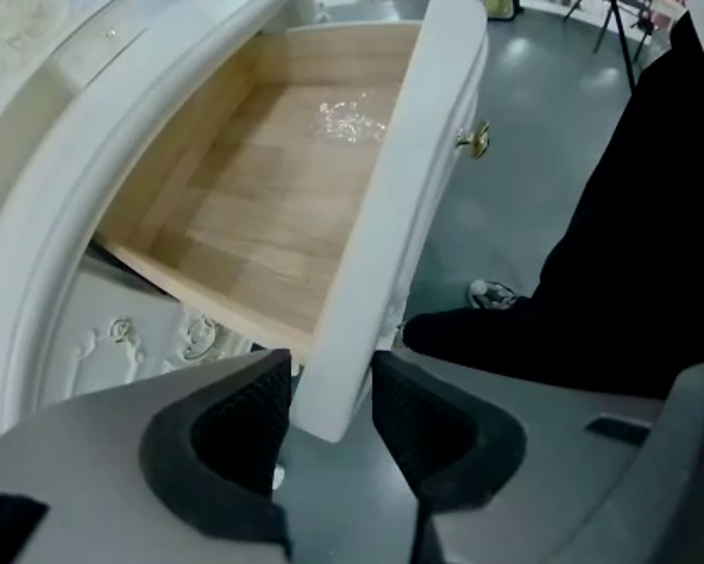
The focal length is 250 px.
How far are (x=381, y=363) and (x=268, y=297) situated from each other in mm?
120

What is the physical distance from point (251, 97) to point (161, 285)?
11.98 inches

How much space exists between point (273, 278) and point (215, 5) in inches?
12.33

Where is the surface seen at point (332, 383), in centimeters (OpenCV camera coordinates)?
(-0.7, 3.9, 9.7)

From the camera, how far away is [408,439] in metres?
0.083

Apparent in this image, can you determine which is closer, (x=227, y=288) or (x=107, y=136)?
(x=107, y=136)

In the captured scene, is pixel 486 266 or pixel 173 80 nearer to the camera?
pixel 173 80

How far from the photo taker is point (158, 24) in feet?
0.667

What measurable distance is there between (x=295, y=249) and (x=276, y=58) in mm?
269

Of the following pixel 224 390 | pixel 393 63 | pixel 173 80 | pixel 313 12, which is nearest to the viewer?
pixel 224 390

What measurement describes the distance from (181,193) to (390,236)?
0.935 feet

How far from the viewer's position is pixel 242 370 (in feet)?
0.247

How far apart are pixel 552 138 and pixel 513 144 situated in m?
0.211

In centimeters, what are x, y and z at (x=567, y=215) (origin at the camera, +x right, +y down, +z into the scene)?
(82.1, -20.7, 79.6)

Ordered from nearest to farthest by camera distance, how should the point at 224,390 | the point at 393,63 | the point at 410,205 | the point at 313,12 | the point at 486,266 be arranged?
the point at 224,390
the point at 410,205
the point at 393,63
the point at 313,12
the point at 486,266

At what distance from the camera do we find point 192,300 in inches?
5.23

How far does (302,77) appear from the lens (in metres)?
0.262

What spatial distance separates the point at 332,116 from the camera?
244 mm

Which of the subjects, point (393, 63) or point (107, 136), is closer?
point (107, 136)

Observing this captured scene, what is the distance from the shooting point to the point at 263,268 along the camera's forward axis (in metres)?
0.208

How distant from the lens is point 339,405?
0.311 feet

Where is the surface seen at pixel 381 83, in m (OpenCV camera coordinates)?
(0.036, -0.206, 0.218)

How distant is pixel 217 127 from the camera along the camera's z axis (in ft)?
0.879
